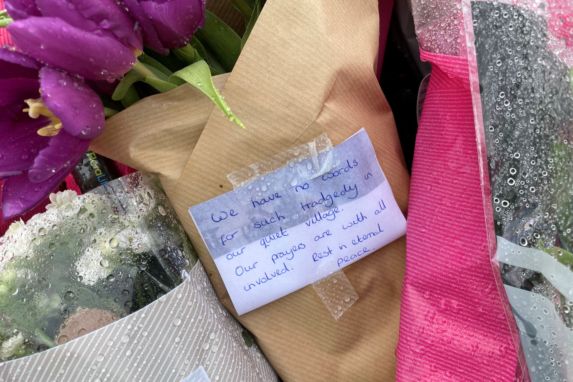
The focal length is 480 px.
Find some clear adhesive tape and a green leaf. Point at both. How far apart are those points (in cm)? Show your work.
Clear adhesive tape: pixel (284, 169), depth ≈ 28.6 cm
Green leaf: pixel (205, 86), depth ≈ 23.4 cm
Difference in the image plane ≈ 5.5 cm
Depth difference = 28.6 − 23.4 = 5.2 cm
Total distance = √(difference in the image plane² + depth difference²) = √(5.5² + 5.2²) = 7.6 cm
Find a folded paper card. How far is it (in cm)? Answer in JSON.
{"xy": [301, 227], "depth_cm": 29.6}
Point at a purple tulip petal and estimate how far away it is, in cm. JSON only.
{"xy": [72, 48], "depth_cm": 21.3}
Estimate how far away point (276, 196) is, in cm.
28.8
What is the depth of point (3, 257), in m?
0.25
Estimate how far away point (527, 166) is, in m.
0.24
